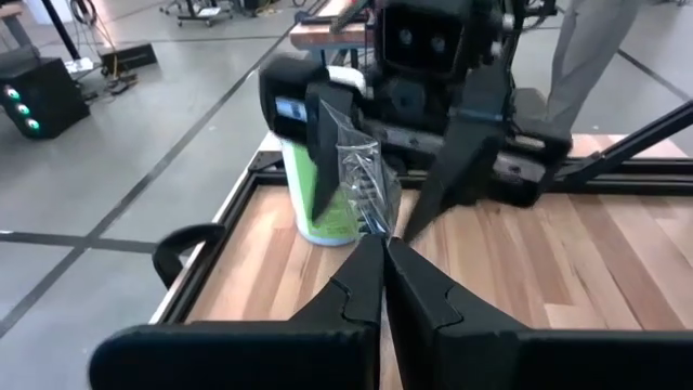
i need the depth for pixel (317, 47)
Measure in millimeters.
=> About 1437 millimeters.
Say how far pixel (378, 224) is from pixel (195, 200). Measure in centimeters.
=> About 209.3 centimeters.
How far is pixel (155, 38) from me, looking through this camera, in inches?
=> About 188.2 inches.
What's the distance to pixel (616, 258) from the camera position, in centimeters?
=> About 43.3 centimeters.
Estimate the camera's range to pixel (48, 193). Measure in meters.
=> About 2.180 meters.
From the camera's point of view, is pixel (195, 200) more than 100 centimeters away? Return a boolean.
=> True
